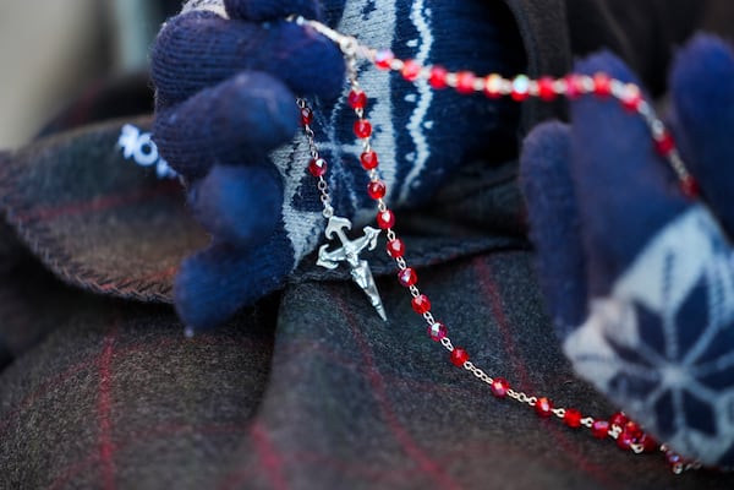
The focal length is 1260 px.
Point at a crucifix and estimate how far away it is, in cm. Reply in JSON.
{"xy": [352, 257], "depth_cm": 42.0}
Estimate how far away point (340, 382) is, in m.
0.38
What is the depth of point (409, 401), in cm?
38.8
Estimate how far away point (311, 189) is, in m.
0.42
